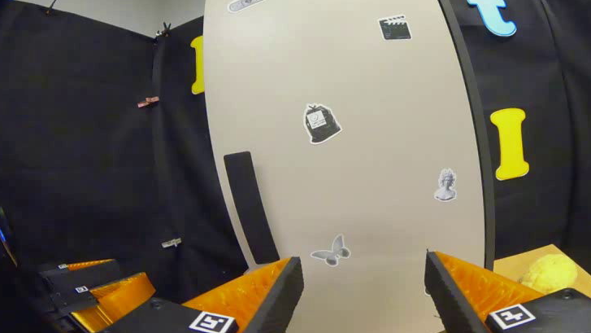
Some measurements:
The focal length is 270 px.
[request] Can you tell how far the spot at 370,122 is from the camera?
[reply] Roughly 0.329 meters
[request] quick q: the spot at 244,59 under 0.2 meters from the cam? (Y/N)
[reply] N
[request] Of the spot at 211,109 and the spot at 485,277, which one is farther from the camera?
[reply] The spot at 211,109
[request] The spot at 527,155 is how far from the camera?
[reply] Roughly 0.711 meters
